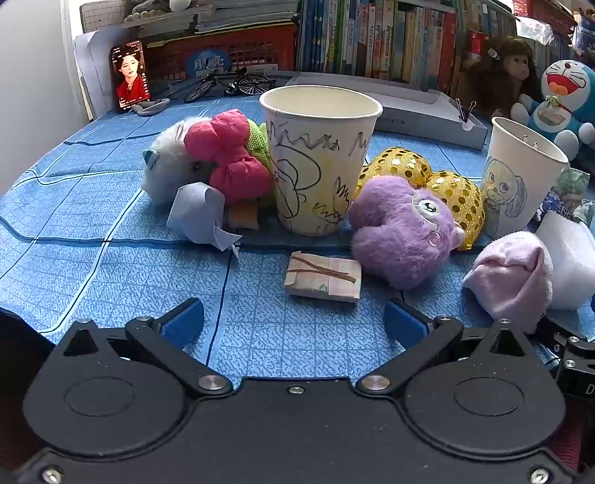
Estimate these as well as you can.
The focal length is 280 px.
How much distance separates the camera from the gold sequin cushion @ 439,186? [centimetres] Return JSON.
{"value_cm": 19.1}
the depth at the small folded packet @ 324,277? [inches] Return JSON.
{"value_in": 6.2}
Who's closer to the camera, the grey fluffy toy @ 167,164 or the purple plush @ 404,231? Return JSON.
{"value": "purple plush"}
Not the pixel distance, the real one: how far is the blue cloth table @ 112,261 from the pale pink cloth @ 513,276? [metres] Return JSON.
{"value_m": 0.263}
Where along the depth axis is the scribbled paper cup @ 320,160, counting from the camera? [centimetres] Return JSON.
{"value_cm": 15.2}
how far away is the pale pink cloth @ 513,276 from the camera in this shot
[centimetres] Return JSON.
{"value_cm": 11.8}
